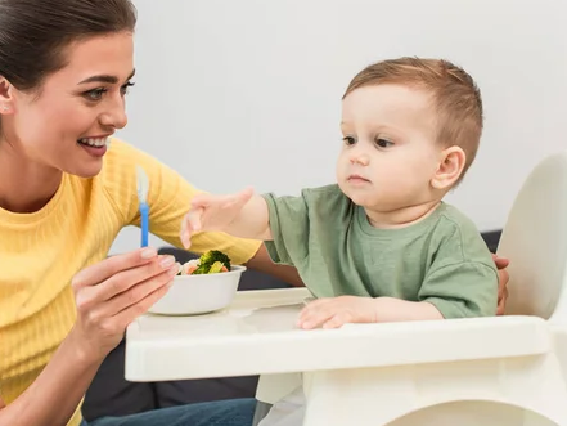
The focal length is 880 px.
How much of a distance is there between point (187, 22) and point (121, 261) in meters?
1.38

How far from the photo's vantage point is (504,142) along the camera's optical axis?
2433 mm

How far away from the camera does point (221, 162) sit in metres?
2.28

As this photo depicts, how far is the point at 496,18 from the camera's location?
2386 millimetres

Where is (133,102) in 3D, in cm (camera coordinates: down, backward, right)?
(-28, -222, -38)

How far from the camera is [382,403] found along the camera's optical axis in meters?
0.80

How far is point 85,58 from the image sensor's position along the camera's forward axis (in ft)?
3.86

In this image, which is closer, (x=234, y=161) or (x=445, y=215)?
(x=445, y=215)

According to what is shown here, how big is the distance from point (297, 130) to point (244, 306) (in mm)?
1283

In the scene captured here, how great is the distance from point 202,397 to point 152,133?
67cm

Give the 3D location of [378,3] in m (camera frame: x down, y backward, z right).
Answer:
(-0.56, -2.32, 0.25)

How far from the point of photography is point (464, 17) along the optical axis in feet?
7.80

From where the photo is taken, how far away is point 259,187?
2.31 m

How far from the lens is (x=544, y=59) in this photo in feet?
7.83

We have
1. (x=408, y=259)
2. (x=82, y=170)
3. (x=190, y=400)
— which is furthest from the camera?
(x=190, y=400)

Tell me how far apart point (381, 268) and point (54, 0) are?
0.57 meters

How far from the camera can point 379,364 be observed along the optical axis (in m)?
0.78

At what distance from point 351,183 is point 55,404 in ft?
1.49

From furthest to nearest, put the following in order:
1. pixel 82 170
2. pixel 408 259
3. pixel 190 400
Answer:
pixel 190 400
pixel 82 170
pixel 408 259

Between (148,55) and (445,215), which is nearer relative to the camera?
(445,215)

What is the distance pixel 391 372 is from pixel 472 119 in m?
0.39

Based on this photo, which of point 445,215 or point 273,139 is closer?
point 445,215

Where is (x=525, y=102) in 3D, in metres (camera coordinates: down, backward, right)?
(-0.31, -2.41, 0.67)
